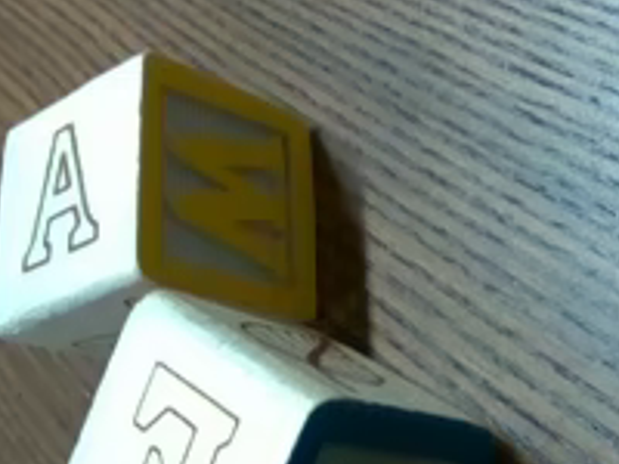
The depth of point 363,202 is 13.3 centimeters.
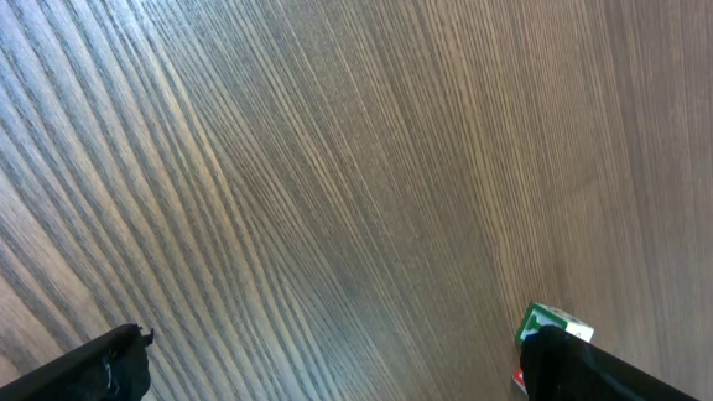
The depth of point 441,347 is 25.2 centimeters.
